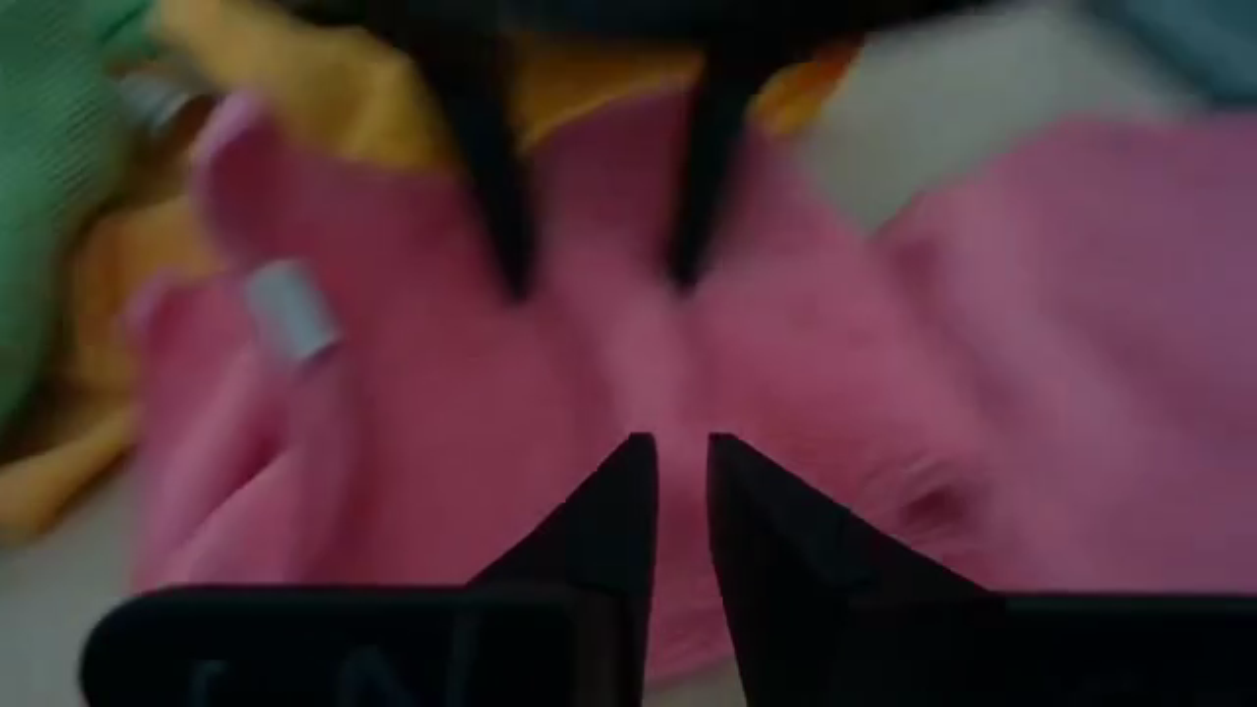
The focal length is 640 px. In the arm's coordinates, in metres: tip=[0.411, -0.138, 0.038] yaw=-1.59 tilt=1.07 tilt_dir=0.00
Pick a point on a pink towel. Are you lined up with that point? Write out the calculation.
Pink towel: pixel (670, 425)
Where the gripper would land if lowered vertically: (687, 540)
Error right in the picture ≈ -0.003 m
Error up in the picture ≈ 0.027 m
Picture right, in the arm's axes = (cos(yaw), sin(yaw)) = (cos(-1.59), sin(-1.59)) = (-0.019, -1.000)
Picture up, in the arm's axes = (-sin(yaw), cos(yaw)) = (1.000, -0.019)
Move = error right × picture right + error up × picture up = -0.003 × (-0.019, -1.000) + 0.027 × (1.000, -0.019) = (0.027, 0.002) m
New position = tip + move = (0.411, -0.138) + (0.027, 0.002) = (0.438, -0.136) m
Distance to move = √(0.027² + 0.002²) = 0.027 m
Lined up (within 0.02 m)? 0.027 ≥ 0.02, so no
